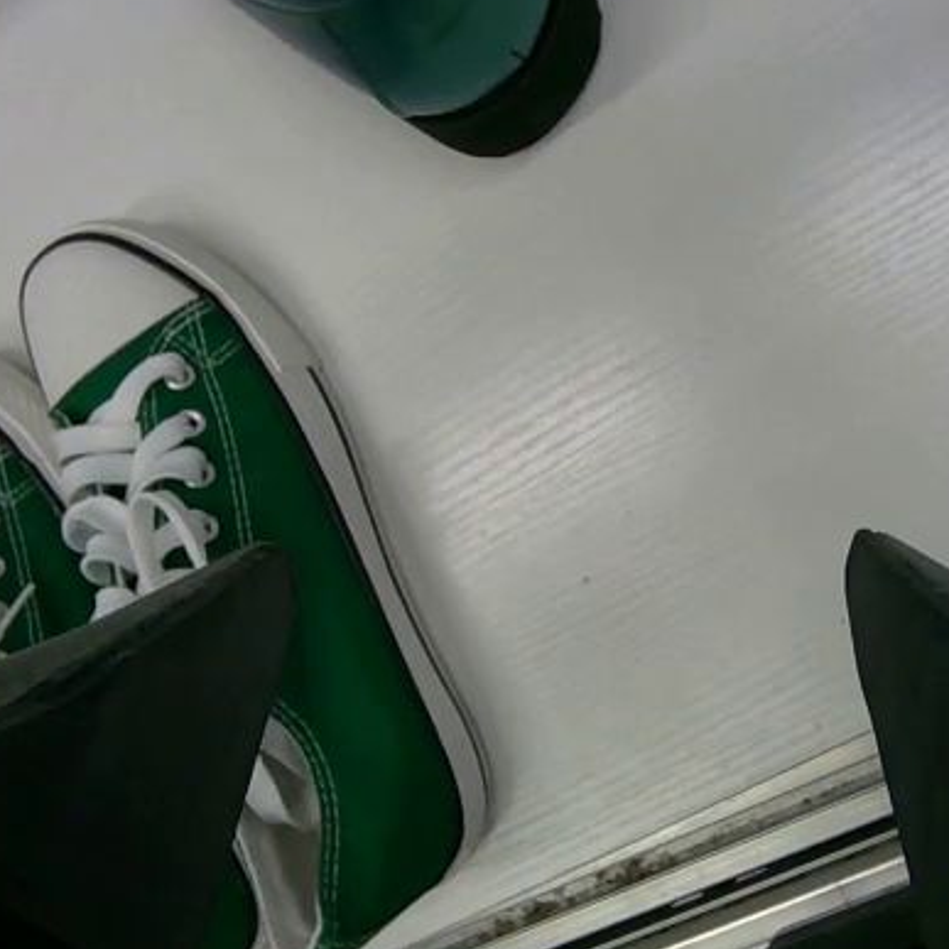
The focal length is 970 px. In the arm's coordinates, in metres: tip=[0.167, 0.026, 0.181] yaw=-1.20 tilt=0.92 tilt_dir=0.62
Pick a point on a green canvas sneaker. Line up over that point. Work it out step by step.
Green canvas sneaker: at (199, 442)
Going straight down, the gripper lands at: (749, 501)
Error right in the image ≈ -0.169 m
Error up in the image ≈ 0.021 m
Image right, in the arm's axes = (cos(yaw), sin(yaw)) = (cos(-1.20), sin(-1.20)) = (0.362, -0.932)
Image up, in the arm's axes = (-sin(yaw), cos(yaw)) = (0.932, 0.362)
Move = error right × image right + error up × image up = -0.169 × (0.362, -0.932) + 0.021 × (0.932, 0.362) = (-0.042, 0.165) m
New position = tip + move = (0.167, 0.026) + (-0.042, 0.165) = (0.125, 0.191) m
Length of the move = √((-0.042)² + 0.165²) = 0.170 m
Lined up to begin with (within 0.02 m)? 0.170 ≥ 0.02, so no
